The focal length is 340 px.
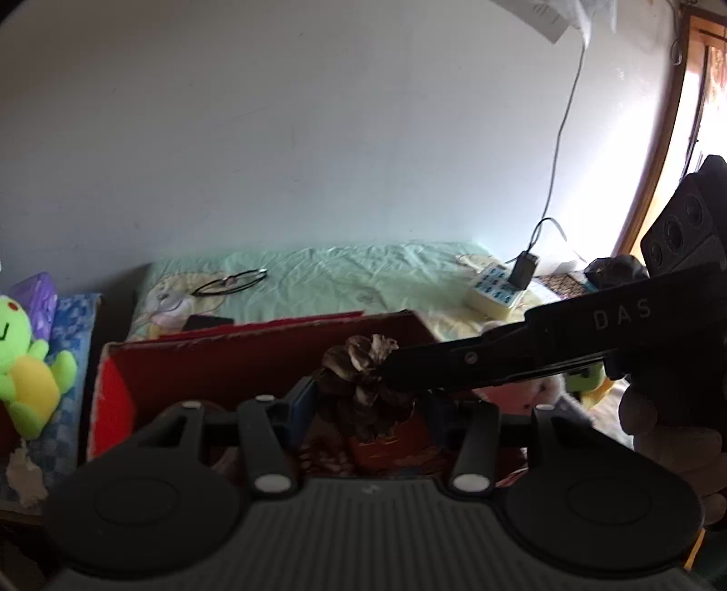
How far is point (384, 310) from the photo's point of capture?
0.545 m

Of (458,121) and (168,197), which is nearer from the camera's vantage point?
(168,197)

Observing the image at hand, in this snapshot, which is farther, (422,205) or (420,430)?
(422,205)

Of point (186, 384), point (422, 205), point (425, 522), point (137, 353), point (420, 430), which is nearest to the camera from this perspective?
point (425, 522)

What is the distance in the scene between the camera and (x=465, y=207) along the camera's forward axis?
2.578 feet

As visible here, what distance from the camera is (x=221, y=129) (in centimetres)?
47.8

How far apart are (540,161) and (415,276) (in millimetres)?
521

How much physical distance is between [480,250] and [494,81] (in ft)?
1.381

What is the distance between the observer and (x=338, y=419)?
0.462 ft

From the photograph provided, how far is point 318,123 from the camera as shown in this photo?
542 mm

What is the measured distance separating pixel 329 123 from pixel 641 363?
59.7 centimetres

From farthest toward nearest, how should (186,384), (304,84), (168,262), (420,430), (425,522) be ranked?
1. (168,262)
2. (304,84)
3. (420,430)
4. (186,384)
5. (425,522)

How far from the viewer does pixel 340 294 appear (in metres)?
0.566

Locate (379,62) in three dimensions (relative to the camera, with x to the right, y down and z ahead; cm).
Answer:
(0.8, -43.6, 50.7)

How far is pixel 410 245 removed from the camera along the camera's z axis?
76.8 centimetres

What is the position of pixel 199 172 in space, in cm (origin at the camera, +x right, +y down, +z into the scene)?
(-30.7, -22.6, 50.5)

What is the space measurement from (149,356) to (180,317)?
9.18 inches

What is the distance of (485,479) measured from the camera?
60 millimetres

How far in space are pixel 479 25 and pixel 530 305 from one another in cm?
61.0

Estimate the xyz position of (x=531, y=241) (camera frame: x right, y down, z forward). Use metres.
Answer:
(0.480, -0.185, 0.944)

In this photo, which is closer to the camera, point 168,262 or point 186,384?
point 186,384

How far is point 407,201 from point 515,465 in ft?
2.002

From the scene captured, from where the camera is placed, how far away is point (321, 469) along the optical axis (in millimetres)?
268
